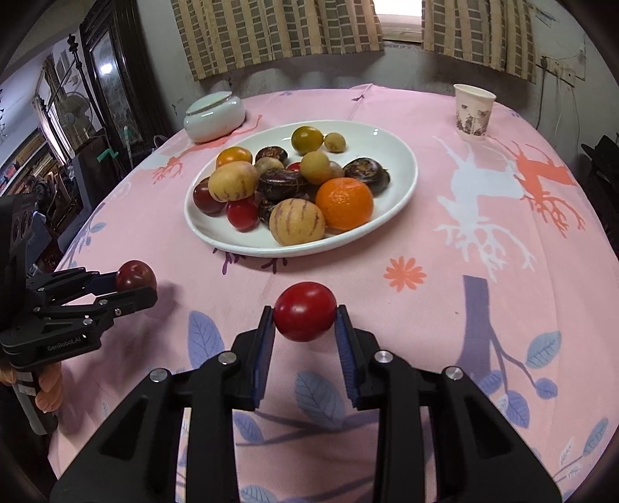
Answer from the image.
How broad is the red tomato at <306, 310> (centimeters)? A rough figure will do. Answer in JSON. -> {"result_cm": 3}
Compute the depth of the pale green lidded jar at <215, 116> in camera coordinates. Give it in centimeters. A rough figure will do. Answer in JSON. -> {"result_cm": 39}
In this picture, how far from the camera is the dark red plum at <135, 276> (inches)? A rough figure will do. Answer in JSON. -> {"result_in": 6}
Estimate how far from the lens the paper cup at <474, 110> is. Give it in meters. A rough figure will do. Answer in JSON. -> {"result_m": 0.24}
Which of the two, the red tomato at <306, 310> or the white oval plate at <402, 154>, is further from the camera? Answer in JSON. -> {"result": "white oval plate"}
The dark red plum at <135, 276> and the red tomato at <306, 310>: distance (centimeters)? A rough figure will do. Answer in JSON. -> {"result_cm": 14}
